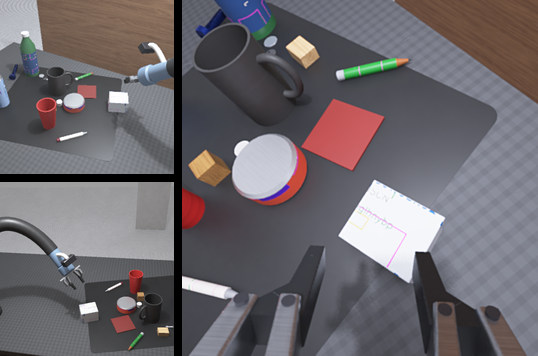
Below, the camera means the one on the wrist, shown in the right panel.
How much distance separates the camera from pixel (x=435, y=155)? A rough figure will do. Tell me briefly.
30 centimetres, roughly.
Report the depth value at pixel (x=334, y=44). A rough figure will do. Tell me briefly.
Looks like 41 centimetres.
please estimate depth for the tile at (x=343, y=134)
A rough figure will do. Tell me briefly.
Close to 34 centimetres.
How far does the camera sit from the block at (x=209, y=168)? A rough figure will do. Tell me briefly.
Maybe 34 centimetres.
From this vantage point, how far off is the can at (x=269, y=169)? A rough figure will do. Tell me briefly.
Depth: 30 centimetres.
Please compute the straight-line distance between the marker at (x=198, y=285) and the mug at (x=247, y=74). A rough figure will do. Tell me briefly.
About 24 centimetres, straight-line.
